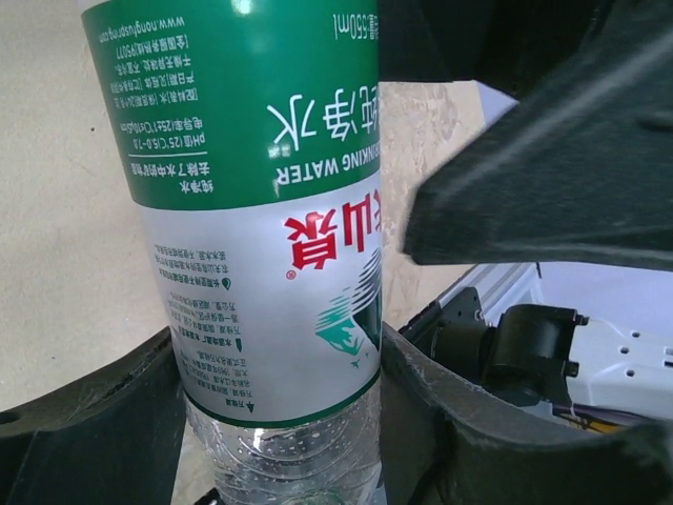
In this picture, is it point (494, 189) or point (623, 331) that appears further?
point (623, 331)

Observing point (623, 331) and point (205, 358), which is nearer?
point (205, 358)

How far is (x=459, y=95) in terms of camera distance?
589 millimetres

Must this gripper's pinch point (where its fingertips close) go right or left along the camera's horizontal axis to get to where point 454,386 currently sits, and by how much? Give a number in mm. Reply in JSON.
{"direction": "right", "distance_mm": 41}

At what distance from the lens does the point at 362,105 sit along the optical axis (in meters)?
0.091

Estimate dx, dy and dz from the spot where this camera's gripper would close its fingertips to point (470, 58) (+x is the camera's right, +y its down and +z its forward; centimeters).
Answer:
(6.4, -9.3, 1.4)

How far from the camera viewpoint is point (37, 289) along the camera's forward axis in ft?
0.800

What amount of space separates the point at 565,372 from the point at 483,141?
0.378m

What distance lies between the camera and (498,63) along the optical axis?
0.507 feet

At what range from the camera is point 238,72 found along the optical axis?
76 millimetres

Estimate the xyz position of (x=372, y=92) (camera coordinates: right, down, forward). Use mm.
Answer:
(7, -33, 95)

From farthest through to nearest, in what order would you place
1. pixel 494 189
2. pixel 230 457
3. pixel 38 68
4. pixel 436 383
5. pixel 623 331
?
pixel 623 331, pixel 38 68, pixel 230 457, pixel 436 383, pixel 494 189

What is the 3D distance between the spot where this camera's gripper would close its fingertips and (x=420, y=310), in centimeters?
38.0

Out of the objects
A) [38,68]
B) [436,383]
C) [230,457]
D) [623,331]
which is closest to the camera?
[436,383]

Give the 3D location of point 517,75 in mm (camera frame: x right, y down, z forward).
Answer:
(57, -56, 148)

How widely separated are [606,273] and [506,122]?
0.701 m

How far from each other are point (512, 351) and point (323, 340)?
0.355m

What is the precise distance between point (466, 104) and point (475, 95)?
0.105 feet

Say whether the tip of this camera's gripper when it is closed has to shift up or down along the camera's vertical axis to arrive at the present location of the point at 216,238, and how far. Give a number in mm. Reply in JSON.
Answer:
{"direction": "up", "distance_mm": 28}

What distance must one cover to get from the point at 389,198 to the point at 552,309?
0.609 feet

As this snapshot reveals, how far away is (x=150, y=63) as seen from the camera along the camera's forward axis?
0.253ft

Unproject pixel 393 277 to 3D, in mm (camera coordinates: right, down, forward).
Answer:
(59, 26, 478)

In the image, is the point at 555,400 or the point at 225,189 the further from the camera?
the point at 555,400

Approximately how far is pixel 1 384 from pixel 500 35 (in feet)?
0.935

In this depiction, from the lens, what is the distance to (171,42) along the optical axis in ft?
0.245

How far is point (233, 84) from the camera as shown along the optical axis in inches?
3.01

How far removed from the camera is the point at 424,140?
52.8cm
